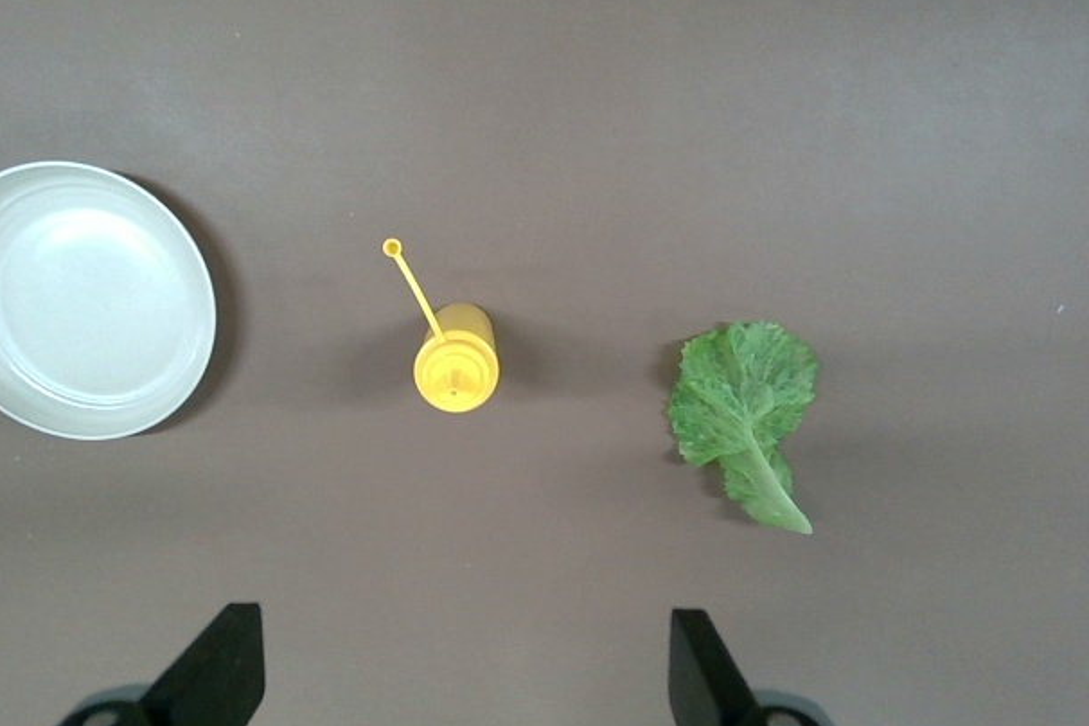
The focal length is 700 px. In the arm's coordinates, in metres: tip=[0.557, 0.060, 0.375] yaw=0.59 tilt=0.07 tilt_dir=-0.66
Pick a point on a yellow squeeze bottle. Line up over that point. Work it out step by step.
Yellow squeeze bottle: pixel (455, 363)
Where the gripper would land: (485, 403)
Gap right in the picture ≈ -0.015 m
Gap up in the picture ≈ 0.024 m
Picture right, in the arm's axes = (cos(yaw), sin(yaw)) = (cos(0.59), sin(0.59)) = (0.831, 0.556)
Picture up, in the arm's axes = (-sin(yaw), cos(yaw)) = (-0.556, 0.831)
Move = gap right × picture right + gap up × picture up = -0.015 × (0.831, 0.556) + 0.024 × (-0.556, 0.831) = (-0.026, 0.012) m
Goal = tip + move = (0.557, 0.060) + (-0.026, 0.012) = (0.531, 0.072) m
Length of the move = √((-0.026)² + 0.012²) = 0.029 m
Already lined up (within 0.02 m)? 0.029 ≥ 0.02, so no
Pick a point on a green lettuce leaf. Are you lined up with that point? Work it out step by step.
Green lettuce leaf: pixel (743, 390)
Where the gripper would land: (485, 403)
Gap right in the picture ≈ 0.192 m
Gap up in the picture ≈ -0.025 m
Picture right, in the arm's axes = (cos(yaw), sin(yaw)) = (cos(0.59), sin(0.59)) = (0.831, 0.556)
Picture up, in the arm's axes = (-sin(yaw), cos(yaw)) = (-0.556, 0.831)
Move = gap right × picture right + gap up × picture up = 0.192 × (0.831, 0.556) + (-0.025) × (-0.556, 0.831) = (0.173, 0.086) m
Goal = tip + move = (0.557, 0.060) + (0.173, 0.086) = (0.730, 0.146) m
Length of the move = √(0.173² + 0.086²) = 0.193 m
Lined up (within 0.02 m)? 0.193 ≥ 0.02, so no
